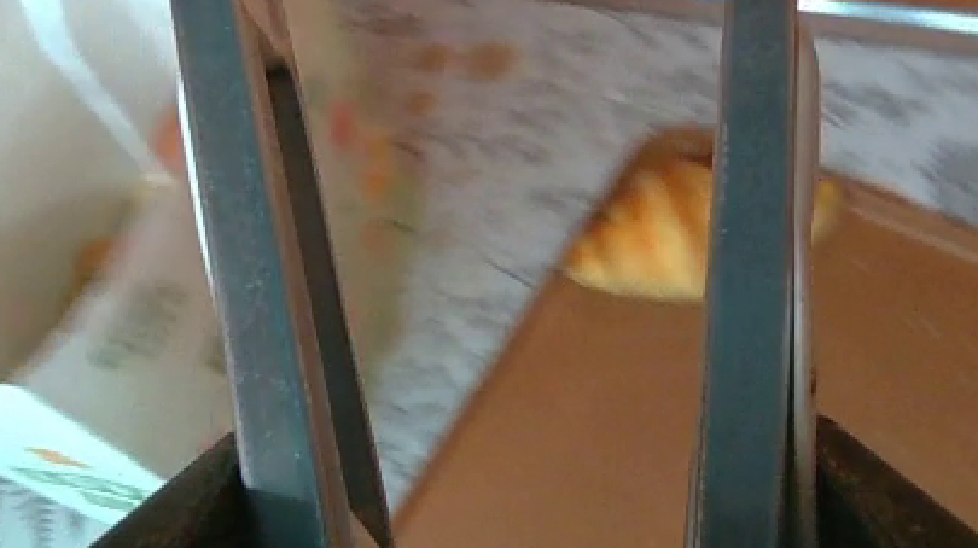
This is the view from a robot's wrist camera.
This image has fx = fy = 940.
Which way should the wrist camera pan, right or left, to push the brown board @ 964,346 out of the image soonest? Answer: left
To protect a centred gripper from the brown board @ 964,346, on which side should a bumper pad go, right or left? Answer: right
